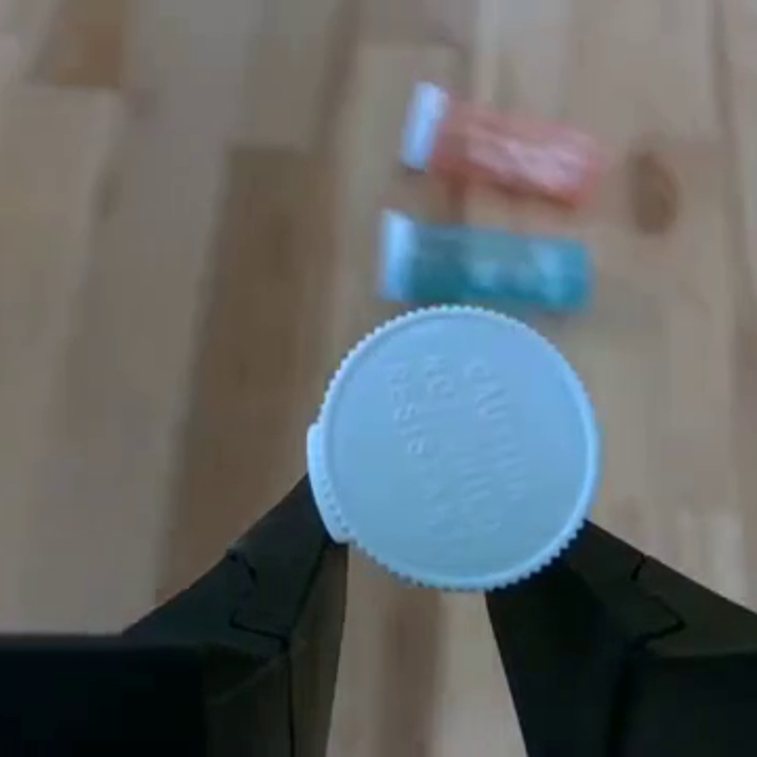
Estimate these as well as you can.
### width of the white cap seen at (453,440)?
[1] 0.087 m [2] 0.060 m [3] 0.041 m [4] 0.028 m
[4]

